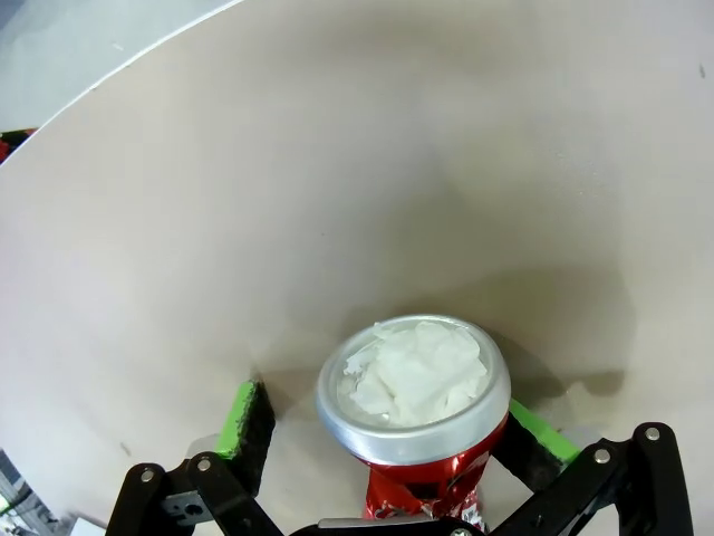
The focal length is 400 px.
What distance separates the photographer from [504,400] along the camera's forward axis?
0.298 ft

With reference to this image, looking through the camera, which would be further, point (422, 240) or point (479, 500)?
point (479, 500)

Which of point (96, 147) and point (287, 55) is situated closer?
point (287, 55)

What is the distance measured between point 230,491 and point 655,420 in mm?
144

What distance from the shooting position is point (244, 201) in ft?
0.385

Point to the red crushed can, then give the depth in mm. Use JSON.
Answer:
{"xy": [430, 475], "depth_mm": 90}

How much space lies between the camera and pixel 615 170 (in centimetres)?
9.0

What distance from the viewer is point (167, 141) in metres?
0.115

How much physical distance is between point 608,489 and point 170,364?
161 mm

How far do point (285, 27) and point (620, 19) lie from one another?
91mm

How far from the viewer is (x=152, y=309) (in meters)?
0.143

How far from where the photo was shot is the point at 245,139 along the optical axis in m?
0.110

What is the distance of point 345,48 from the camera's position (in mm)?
95

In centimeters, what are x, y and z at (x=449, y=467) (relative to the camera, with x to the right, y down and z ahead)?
(2.2, 4.7, 8.9)

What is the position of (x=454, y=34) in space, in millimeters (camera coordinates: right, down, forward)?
(25, -61, 88)

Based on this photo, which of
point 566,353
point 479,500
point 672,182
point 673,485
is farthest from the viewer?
point 479,500

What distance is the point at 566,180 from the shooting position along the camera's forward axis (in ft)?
0.311

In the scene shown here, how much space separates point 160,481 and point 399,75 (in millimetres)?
121
